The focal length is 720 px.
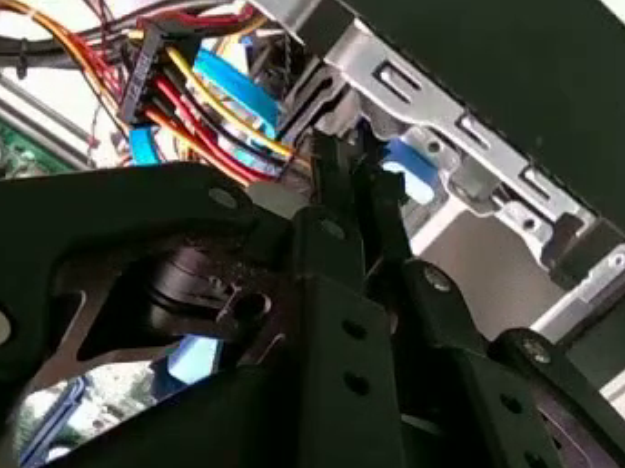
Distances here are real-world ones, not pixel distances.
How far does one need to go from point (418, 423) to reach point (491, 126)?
9.9 cm

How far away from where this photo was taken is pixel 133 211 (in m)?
0.098

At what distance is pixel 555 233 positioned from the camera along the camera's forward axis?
0.201m

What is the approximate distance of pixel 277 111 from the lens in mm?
245

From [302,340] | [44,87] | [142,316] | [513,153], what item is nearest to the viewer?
[302,340]

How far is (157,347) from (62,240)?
0.093 ft

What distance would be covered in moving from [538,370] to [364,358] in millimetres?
41

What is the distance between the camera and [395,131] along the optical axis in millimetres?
191

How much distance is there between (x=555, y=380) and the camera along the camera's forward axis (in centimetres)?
11.4

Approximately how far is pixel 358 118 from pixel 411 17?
44mm

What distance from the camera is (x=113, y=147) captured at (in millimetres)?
335

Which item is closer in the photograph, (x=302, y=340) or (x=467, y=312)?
(x=302, y=340)

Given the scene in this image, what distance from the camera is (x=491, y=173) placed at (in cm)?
20.3

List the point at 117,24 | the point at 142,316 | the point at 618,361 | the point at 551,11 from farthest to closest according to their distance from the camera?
the point at 117,24, the point at 618,361, the point at 551,11, the point at 142,316

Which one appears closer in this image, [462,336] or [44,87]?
[462,336]

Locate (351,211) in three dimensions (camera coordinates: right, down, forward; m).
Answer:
(0.007, -0.004, 0.136)

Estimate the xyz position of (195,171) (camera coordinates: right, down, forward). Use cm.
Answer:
(-1.9, -1.0, 11.4)

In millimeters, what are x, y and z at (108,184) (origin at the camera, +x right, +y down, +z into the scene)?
(-29, -7, 100)

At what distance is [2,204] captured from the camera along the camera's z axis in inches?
3.38

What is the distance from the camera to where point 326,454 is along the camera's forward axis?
71 millimetres

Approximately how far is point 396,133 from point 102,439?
0.444 ft
